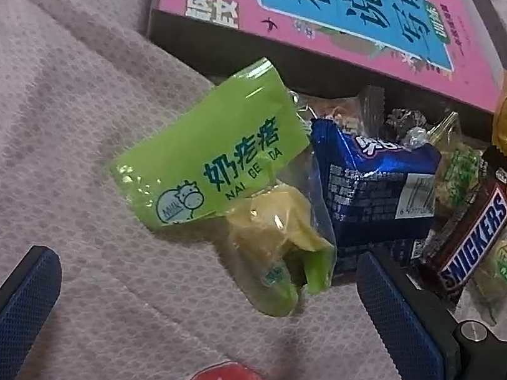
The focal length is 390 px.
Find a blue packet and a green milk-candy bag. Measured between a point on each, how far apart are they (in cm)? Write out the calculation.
Blue packet: pixel (377, 188), depth ≈ 14.4 cm
Green milk-candy bag: pixel (228, 145), depth ≈ 14.5 cm
Gap in the image plane ≈ 6.2 cm
Depth gap = 14.5 − 14.4 = 0.1 cm
Distance = √(gap in the image plane² + depth gap²) = √(6.2² + 0.1²) = 6.2 cm
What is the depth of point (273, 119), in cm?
15.3
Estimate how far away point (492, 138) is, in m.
0.202
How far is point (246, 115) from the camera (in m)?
0.146
